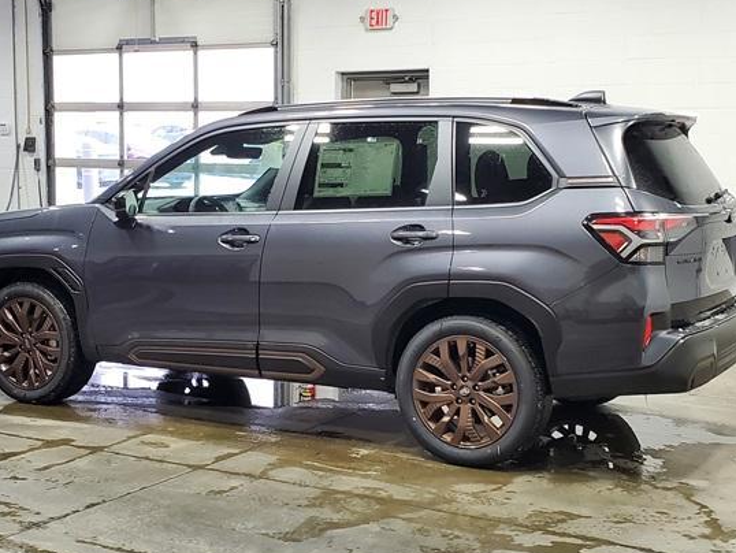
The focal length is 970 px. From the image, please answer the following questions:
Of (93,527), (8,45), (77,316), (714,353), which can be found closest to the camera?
(93,527)

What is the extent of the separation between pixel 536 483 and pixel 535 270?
0.98 m

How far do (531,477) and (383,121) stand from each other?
190 cm

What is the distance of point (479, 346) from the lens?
459 centimetres

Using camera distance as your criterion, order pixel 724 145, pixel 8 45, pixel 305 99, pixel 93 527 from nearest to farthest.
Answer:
pixel 93 527, pixel 724 145, pixel 305 99, pixel 8 45

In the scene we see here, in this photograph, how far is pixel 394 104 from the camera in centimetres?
501

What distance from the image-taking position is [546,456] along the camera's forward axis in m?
4.91

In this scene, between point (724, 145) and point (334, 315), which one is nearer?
point (334, 315)

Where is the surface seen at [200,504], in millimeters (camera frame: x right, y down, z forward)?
(-714, 971, 4129)

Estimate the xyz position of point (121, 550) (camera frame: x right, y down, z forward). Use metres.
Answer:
(-0.92, 1.02, 3.59)

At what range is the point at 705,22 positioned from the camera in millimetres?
9020

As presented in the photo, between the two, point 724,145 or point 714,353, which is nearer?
point 714,353

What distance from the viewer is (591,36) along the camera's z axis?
9485 millimetres

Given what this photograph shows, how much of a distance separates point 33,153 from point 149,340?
8644 millimetres

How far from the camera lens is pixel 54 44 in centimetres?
1283

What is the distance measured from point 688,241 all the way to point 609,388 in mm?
745

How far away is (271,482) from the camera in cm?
444

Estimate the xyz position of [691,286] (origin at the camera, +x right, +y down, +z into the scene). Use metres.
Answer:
(1.46, 0.05, 4.43)

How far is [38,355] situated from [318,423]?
5.65 ft

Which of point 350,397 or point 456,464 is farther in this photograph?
point 350,397

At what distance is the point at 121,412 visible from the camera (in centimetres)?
575

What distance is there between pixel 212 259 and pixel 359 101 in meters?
1.13

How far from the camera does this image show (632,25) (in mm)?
9305
